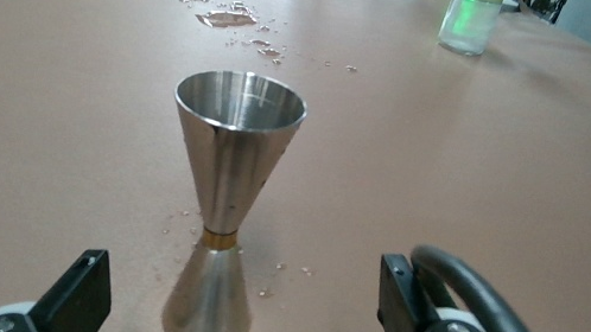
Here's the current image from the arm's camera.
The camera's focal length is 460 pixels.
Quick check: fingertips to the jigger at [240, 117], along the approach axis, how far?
2 cm.

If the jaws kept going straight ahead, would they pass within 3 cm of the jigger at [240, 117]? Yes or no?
No.

